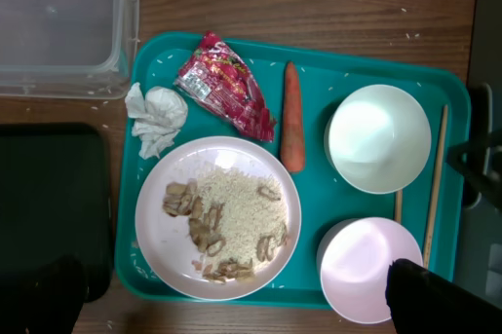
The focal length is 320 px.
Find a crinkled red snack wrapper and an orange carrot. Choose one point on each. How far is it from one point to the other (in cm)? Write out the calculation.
Crinkled red snack wrapper: pixel (215, 79), depth ≈ 35.3 cm
Orange carrot: pixel (291, 144), depth ≈ 35.6 cm
Offset in the image plane ≈ 11.2 cm
Depth offset = 35.6 - 35.3 = 0.3 cm
Straight-line distance = √(offset in the image plane² + depth offset²) = √(11.2² + 0.3²) = 11.2 cm
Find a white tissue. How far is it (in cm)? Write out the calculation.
Position in the image: (157, 113)
Edges: (135, 123), (187, 110)
Apparent size = √((187 - 135)² + (123 - 110)²) = 54 px
True size ≈ 5.6 cm
Depth = focal length × true size / apparent size = 320 × 5.6 / 54 = 33.2 cm
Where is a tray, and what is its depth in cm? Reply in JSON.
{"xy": [335, 74], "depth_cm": 38.7}
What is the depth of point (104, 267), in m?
0.356
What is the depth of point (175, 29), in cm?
36.9
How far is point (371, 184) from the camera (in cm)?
35.7
